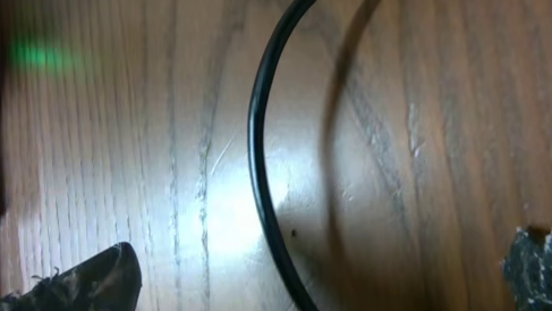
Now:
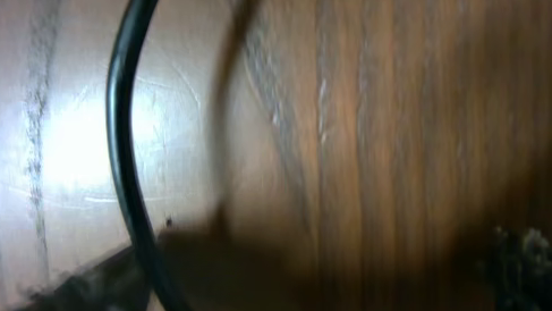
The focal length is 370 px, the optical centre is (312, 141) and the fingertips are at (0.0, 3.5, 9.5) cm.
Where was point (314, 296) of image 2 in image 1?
[421, 301]
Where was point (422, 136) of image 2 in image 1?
[509, 144]
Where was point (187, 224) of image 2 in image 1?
[308, 234]
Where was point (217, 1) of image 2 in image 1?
[323, 57]
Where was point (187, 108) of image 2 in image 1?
[304, 139]
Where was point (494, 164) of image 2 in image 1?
out of view
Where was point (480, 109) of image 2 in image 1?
out of view
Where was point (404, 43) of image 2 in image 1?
[480, 65]
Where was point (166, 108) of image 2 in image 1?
[289, 141]
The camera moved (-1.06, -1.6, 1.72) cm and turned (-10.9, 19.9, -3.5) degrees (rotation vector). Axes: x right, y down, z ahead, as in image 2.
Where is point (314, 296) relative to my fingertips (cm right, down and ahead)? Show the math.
Match in image 1: (421, 301)
Lens distortion: small
Corrected for the turn = (421, 301) rotated by (10.9, -19.9, 3.5) degrees = (280, 220)
Parallax in y = 220 − 296 = -76 px
Pixels from centre = 220 − 141 = 79 px
Depth = (focal length × move down − pixels from centre × move ahead) ÷ parallax = (370 × (-1.6) − 79 × 1.72) ÷ (-76) = (-592 − 135.88) ÷ (-76) = -727.88 ÷ (-76) = 9.6 cm
Right of the camera = (x − centre x) × depth ÷ focal length = (314 − 312) × 9.6 ÷ 370 = 0.1 cm
Down from the camera = (y − centre y) × depth ÷ focal length = (296 − 141) × 9.6 ÷ 370 = 4.0 cm
Offset = (right, down, depth) − fingertips = (0.1, 4.0, 9.6) − (0.0, 3.5, 9.5) = (0.1, 0.5, 0.1) cm
Between the fingers? yes
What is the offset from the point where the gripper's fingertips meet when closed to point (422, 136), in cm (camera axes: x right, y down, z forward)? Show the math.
Match in image 1: (509, 144)
Lens distortion: small
Corrected for the turn = (509, 144) rotated by (10.9, -19.9, 3.5) degrees = (368, 83)
Parallax in x = 368 − 422 = -54 px
Pixels from centre = 368 − 312 = 56 px
Depth = (focal length × move right − pixels from centre × move ahead) ÷ parallax = (370 × (-1.06) − 56 × 1.72) ÷ (-54) = (-392.2 − 96.32) ÷ (-54) = -488.52 ÷ (-54) = 9.0 cm
Right of the camera = (x − centre x) × depth ÷ focal length = (422 − 312) × 9.0 ÷ 370 = 2.7 cm
Down from the camera = (y − centre y) × depth ÷ focal length = (136 − 141) × 9.0 ÷ 370 = -0.1 cm
Offset = (right, down, depth) − fingertips = (2.7, -0.1, 9.0) − (0.0, 3.5, 9.5) = (2.7, -3.6, -0.5) cm
Between the fingers? no
